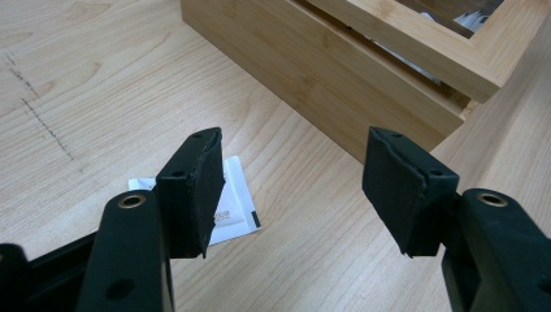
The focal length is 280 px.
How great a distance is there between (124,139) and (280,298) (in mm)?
138

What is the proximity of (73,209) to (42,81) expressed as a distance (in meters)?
0.105

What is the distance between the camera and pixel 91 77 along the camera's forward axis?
0.205m

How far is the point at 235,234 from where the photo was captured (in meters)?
0.164

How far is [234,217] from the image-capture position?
16.8 centimetres

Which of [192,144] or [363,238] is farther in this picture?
[363,238]

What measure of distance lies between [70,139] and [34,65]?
7.5 centimetres

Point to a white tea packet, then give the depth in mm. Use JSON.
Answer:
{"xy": [234, 208], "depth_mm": 170}

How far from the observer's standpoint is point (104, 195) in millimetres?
163

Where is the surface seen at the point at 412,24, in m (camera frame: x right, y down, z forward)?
(0.067, -0.065, 0.138)

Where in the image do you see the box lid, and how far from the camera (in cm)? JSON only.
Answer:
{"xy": [415, 39], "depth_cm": 13.1}

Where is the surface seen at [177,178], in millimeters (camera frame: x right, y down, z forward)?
(-26, 6, 74)

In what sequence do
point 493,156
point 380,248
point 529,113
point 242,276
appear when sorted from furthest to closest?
1. point 529,113
2. point 493,156
3. point 380,248
4. point 242,276

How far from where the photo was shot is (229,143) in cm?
19.5

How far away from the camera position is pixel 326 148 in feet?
0.679

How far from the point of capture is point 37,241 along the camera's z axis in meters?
0.145

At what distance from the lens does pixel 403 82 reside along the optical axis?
0.148 metres

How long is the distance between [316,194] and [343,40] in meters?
0.095

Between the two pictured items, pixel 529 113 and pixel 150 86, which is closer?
pixel 150 86
